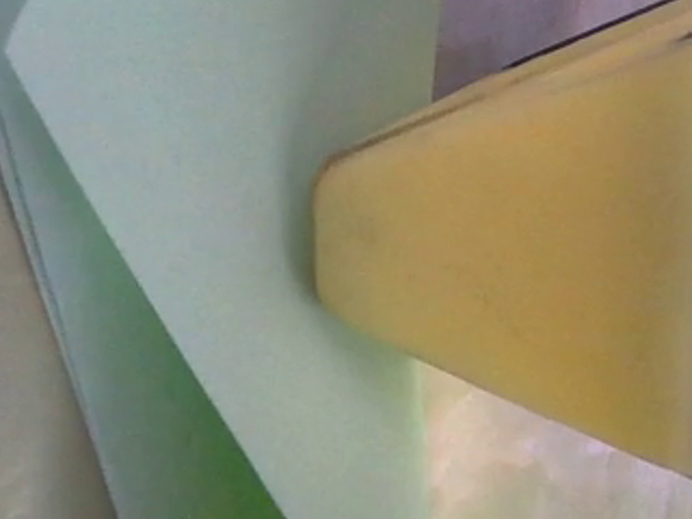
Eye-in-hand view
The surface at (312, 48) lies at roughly 85 mm from the camera.
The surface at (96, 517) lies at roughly 72 mm from the camera.
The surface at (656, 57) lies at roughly 63 mm from the camera.
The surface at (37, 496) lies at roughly 69 mm from the camera.
